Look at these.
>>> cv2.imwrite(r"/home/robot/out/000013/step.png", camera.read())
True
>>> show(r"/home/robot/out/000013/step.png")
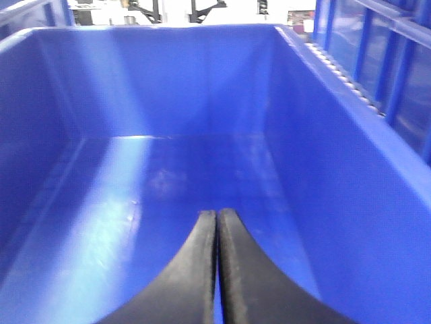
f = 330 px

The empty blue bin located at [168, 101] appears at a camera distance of 20 inches.
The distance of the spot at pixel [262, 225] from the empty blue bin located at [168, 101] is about 9 inches.
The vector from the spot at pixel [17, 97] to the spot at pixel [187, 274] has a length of 15 inches.
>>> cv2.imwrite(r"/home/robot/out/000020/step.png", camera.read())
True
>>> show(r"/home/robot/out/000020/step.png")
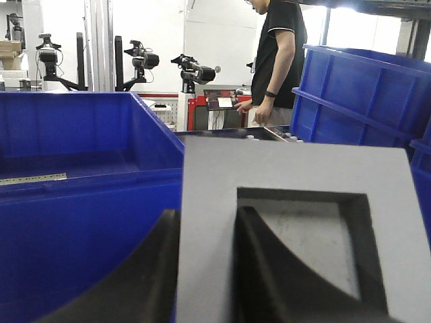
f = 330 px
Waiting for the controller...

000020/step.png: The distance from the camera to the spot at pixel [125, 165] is 34 inches.
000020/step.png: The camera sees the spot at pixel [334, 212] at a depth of 5 inches.
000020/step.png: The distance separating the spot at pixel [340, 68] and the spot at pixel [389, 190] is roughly 40 inches.
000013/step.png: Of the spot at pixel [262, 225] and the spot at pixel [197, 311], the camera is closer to the spot at pixel [197, 311].
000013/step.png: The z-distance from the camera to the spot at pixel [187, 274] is 3 inches.
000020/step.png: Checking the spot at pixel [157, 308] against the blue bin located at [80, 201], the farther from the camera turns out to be the blue bin located at [80, 201].
